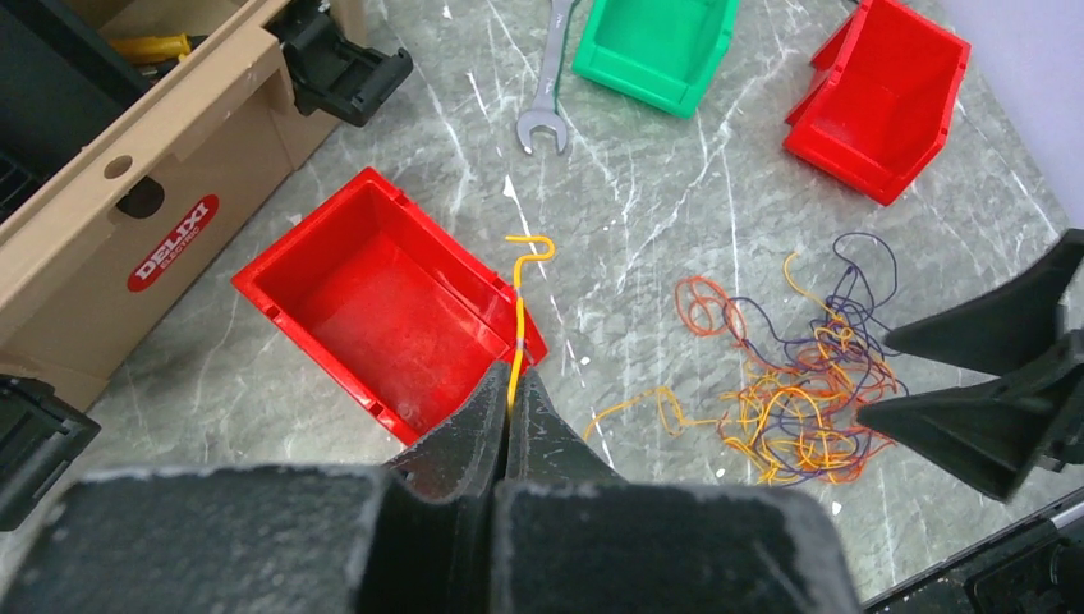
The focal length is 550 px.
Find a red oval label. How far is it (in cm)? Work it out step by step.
Pixel: (160, 259)
Edge pixels: (130, 290), (216, 197)
Apparent size = √((216 − 130)² + (290 − 197)²) = 127 px
Real size ≈ 7.8 cm
Depth = focal length × real size ÷ apparent size = 550 × 7.8 ÷ 127 = 33.8 cm
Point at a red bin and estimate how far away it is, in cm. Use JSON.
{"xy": [871, 118], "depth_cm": 58.9}
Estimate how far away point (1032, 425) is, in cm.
27.1
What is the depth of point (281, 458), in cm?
39.0
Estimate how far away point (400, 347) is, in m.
0.424
